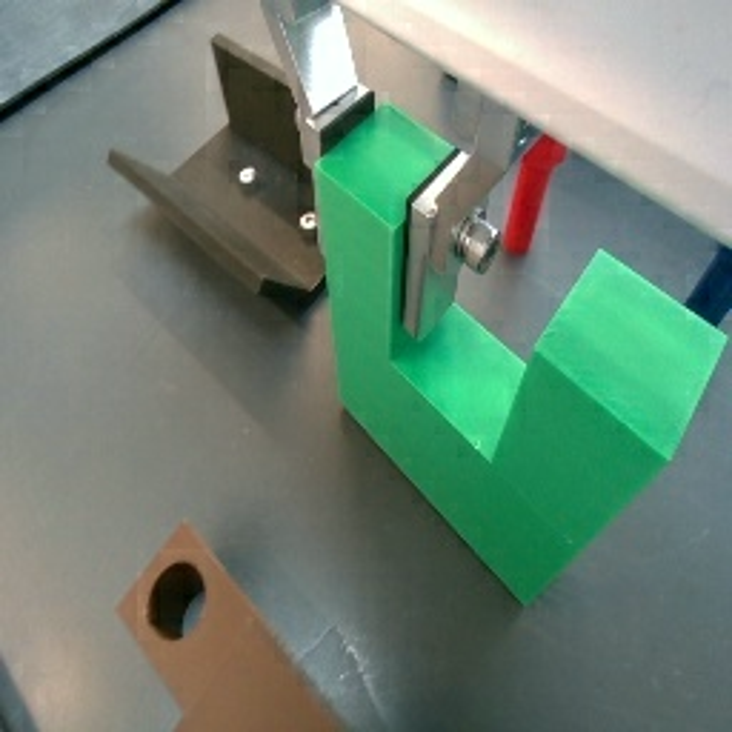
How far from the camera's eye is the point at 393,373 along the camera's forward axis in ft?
0.512

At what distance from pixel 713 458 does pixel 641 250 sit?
0.306 feet

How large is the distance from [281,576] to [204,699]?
0.109m

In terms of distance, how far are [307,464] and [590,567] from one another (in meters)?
0.119

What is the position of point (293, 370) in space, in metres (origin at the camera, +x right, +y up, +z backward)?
(-0.032, -0.002, -0.219)

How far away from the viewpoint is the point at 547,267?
24.0 centimetres

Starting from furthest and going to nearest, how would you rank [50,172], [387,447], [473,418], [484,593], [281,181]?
[50,172]
[281,181]
[387,447]
[484,593]
[473,418]

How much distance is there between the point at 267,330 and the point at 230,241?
0.123 ft

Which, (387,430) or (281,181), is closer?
(387,430)

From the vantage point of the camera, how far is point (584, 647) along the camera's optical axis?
6.37 inches

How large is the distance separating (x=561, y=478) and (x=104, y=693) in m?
0.168

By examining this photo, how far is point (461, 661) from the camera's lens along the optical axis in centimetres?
16.2

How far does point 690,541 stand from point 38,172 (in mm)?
393

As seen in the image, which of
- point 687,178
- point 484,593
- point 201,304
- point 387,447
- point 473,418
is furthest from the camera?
point 201,304

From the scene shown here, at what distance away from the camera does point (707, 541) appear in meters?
0.176

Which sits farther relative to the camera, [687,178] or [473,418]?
[473,418]

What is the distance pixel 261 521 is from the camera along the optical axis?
18.7 cm

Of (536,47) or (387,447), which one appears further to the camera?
(387,447)

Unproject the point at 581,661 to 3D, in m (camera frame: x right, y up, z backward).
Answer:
(0.081, -0.080, -0.160)

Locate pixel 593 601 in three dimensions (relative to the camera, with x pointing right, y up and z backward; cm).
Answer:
(9.0, -6.7, -16.8)

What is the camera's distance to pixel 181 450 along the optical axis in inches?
7.99

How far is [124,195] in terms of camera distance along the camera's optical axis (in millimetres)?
279

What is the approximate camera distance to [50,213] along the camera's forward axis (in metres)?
0.276
